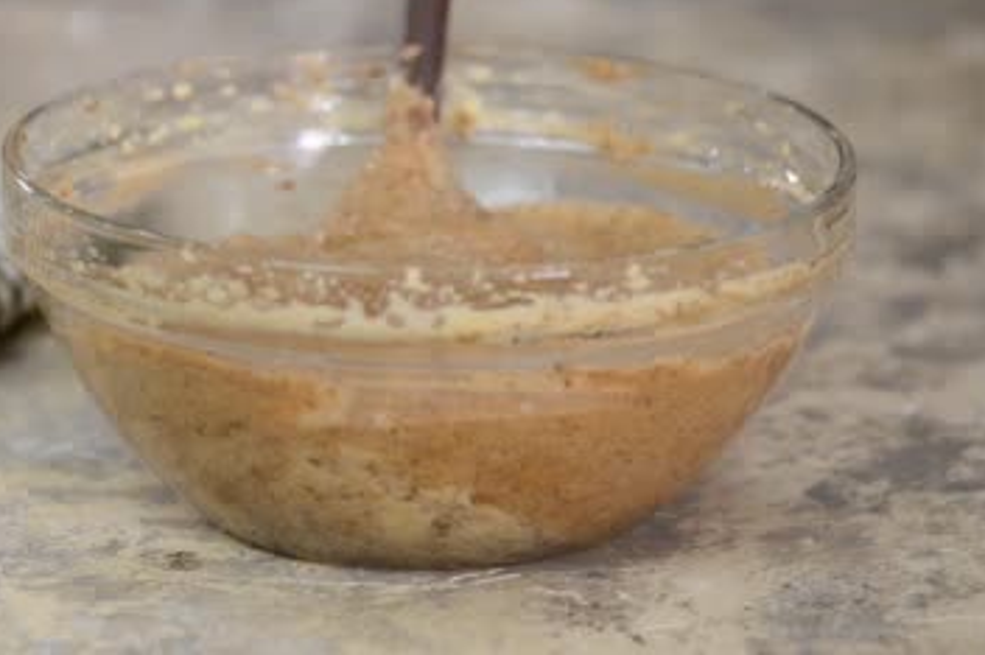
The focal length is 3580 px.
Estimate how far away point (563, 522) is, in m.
0.846
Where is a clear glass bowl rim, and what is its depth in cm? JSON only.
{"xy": [146, 239], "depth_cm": 83.2}
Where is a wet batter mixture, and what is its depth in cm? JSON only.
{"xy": [435, 410], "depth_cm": 82.1}
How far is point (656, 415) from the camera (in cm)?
83.4
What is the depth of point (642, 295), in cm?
81.8
